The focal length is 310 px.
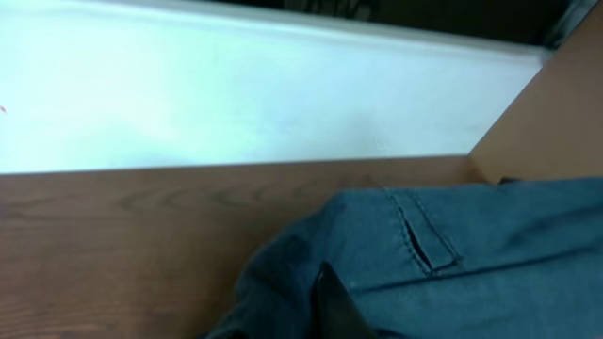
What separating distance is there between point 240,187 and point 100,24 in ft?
1.399

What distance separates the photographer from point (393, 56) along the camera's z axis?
2.267 ft

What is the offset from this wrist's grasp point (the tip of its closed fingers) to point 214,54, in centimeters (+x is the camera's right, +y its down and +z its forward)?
(-16.7, -25.0, 47.5)

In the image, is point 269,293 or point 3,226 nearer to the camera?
point 269,293

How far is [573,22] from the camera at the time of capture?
0.795 metres

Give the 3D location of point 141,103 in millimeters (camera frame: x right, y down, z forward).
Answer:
(-322, -132, 602)

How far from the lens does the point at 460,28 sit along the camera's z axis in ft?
2.550

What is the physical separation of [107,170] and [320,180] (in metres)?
0.520

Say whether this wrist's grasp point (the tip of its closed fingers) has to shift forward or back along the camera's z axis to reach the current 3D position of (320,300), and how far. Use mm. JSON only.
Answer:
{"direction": "back", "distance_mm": 26}

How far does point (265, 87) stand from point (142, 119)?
0.262m

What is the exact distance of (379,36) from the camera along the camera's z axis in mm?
650

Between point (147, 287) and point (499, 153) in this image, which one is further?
point (499, 153)

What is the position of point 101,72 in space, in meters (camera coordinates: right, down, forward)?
(-0.359, -0.173, 0.536)

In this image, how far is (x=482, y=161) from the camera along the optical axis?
1051mm

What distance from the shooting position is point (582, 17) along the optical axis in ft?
2.548

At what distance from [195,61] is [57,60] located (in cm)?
21.9

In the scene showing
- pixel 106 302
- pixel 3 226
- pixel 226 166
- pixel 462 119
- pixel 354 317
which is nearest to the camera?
pixel 354 317

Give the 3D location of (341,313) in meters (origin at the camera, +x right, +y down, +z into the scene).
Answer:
(0.008, 0.029, 0.062)

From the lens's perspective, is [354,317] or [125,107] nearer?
[354,317]

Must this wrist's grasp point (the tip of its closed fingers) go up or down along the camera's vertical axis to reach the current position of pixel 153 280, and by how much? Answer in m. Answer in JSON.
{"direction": "down", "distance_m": 0.172}

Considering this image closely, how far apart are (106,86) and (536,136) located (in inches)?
42.86

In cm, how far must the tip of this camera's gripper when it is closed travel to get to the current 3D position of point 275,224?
62.8

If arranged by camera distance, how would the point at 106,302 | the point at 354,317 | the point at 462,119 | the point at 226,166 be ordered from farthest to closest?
1. the point at 462,119
2. the point at 226,166
3. the point at 106,302
4. the point at 354,317

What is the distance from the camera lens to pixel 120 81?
1.831 ft

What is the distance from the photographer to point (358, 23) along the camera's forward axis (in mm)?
663

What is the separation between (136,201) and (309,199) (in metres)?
0.401

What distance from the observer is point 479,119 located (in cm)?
96.7
